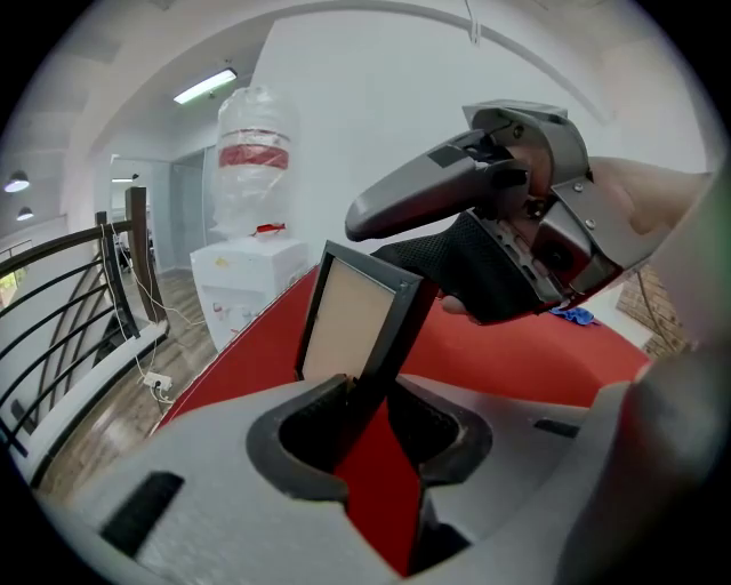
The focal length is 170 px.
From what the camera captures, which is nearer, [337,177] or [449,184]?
[449,184]

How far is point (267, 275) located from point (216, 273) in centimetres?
16.9

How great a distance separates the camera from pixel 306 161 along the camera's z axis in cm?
55.8

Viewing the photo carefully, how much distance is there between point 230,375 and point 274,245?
38.8cm

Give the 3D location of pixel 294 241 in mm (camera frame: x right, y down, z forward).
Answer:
(-242, -169, 537)

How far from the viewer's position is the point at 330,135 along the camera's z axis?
1.717ft

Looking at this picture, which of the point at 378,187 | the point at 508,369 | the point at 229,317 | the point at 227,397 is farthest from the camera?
the point at 229,317

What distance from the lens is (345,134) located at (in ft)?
1.717

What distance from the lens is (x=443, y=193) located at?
73 millimetres

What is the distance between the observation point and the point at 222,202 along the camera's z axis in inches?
13.59

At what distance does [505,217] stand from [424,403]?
120 millimetres

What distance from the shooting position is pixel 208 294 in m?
0.409

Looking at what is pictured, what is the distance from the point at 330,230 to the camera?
660 millimetres

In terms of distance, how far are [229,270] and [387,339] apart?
48.8 cm

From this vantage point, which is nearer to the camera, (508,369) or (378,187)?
(378,187)

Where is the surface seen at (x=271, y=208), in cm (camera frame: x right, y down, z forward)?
(-26.9, -23.6, 42.2)

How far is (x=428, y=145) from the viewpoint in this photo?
21.13 inches
